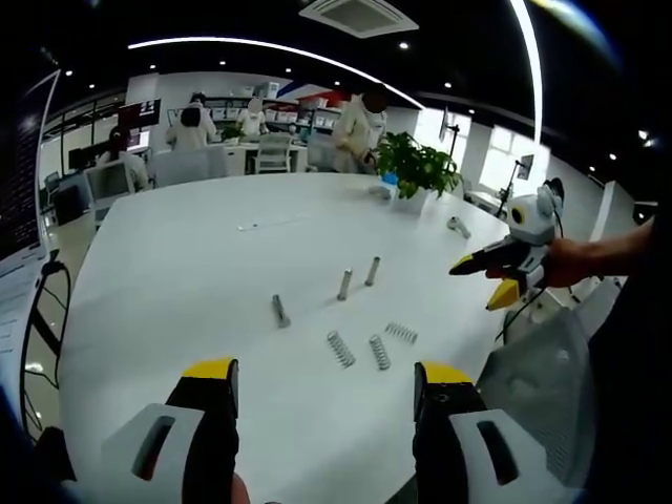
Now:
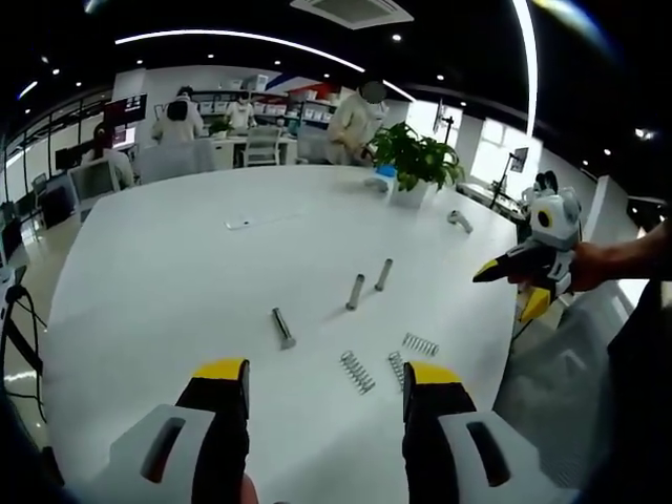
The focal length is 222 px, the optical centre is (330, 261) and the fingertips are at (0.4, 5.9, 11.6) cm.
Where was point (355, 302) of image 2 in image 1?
[345, 294]
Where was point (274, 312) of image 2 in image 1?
[274, 298]
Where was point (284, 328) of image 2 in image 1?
[281, 311]
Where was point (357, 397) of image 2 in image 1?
[339, 371]
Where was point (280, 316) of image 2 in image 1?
[279, 302]
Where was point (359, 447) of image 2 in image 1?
[341, 414]
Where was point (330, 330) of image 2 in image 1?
[322, 316]
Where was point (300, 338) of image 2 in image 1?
[294, 319]
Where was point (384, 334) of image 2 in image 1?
[369, 321]
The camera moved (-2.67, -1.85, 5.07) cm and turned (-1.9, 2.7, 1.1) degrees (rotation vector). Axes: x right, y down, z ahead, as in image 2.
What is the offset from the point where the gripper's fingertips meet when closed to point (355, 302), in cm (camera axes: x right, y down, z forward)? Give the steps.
Same point in image 1: (345, 294)
Lens distortion: small
With the camera's turn undone = (345, 294) rotated by (1.9, -2.7, -1.1) degrees = (335, 286)
Shift in x = 335 - 355 = -20 px
Pixels from centre = 335 - 330 = 5 px
Depth = (focal length · move right - pixels from centre · move ahead) / shift = (222 · (-2.67) - 5 · 5.07) / (-20) = (-592.74 - 25.35) / (-20) = -618.09 / (-20) = 30.9 cm
Right of the camera ≈ 3.5 cm
Down from the camera ≈ 5.9 cm
From the fingertips = (right, down, depth) - fingertips = (3.5, 5.9, 30.9) - (0.4, 5.9, 11.6) = (3.1, 0.0, 19.3) cm
Between the fingers? no
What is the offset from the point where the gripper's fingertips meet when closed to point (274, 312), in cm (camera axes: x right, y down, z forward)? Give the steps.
Same point in image 1: (274, 298)
Lens distortion: small
With the camera's turn undone = (274, 298) rotated by (1.9, -2.7, -1.1) degrees = (264, 292)
Shift in y = 292 - 312 = -20 px
Pixels from centre = 292 - 261 = 31 px
Depth = (focal length · move down - pixels from centre · move ahead) / shift = (222 · (-1.85) - 31 · 5.07) / (-20) = (-410.7 - 157.17) / (-20) = -567.87 / (-20) = 28.4 cm
Right of the camera ≈ -7.4 cm
Down from the camera ≈ 6.8 cm
From the fingertips = (right, down, depth) - fingertips = (-7.4, 6.8, 28.4) - (0.4, 5.9, 11.6) = (-7.8, 0.9, 16.8) cm
Between the fingers? no
